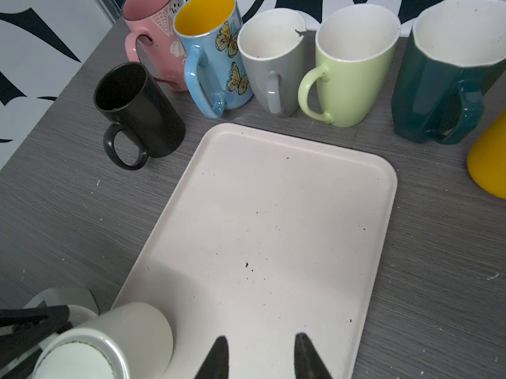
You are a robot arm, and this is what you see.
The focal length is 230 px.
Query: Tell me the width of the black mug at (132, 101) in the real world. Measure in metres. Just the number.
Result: 0.095
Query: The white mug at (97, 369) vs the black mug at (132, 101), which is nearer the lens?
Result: white mug
